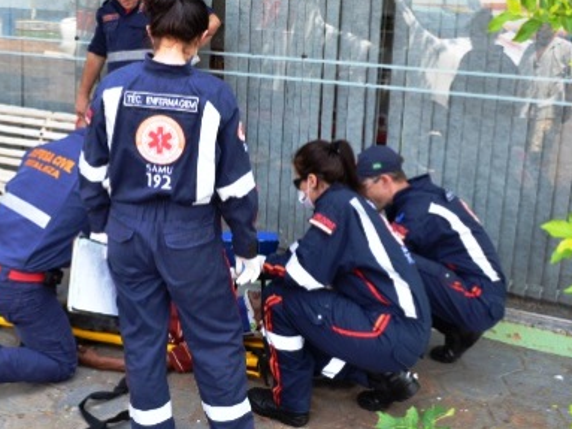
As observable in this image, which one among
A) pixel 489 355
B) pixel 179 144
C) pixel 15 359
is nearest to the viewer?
pixel 179 144

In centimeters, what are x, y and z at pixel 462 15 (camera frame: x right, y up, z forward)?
(94, 106, 497)

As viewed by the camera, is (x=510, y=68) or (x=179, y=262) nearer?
(x=179, y=262)

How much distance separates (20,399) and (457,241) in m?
2.09

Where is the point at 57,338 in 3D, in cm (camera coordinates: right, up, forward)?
(-102, -55, 408)

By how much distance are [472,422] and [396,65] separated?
2090 mm

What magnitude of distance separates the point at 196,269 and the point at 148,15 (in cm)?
92

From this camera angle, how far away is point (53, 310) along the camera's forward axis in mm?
4022

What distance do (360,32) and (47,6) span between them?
2490mm

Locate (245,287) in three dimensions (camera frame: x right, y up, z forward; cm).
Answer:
(-22, -41, 512)

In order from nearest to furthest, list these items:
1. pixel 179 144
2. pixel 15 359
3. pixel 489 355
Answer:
pixel 179 144, pixel 15 359, pixel 489 355

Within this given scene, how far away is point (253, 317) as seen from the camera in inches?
172

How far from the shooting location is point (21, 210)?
3915 mm

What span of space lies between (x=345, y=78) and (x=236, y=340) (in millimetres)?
2366

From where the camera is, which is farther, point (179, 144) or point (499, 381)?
point (499, 381)

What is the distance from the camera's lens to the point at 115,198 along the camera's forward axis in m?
3.31

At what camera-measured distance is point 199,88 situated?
318 cm

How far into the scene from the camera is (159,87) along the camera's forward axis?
316cm

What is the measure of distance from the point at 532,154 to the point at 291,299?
1.80 meters

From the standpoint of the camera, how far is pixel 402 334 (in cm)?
373

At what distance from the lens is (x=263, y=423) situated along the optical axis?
3929mm

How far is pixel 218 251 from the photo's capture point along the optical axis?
3.39m

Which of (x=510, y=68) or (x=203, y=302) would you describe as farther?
(x=510, y=68)
